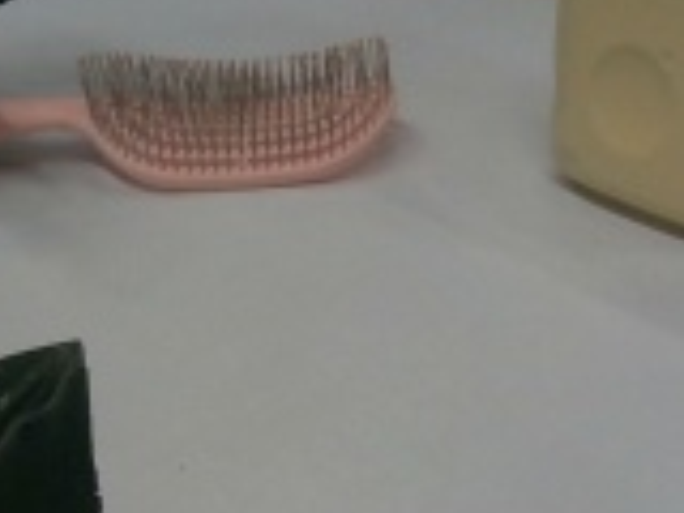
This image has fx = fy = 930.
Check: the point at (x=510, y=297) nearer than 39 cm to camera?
yes
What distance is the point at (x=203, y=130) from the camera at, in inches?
14.2 in from the camera.
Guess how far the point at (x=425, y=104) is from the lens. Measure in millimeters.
About 408 mm.
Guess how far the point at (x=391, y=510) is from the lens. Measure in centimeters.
About 20.6 cm from the camera.
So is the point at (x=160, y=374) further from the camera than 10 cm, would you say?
yes
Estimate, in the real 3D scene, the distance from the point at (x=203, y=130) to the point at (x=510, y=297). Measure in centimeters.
roughly 14.6 cm
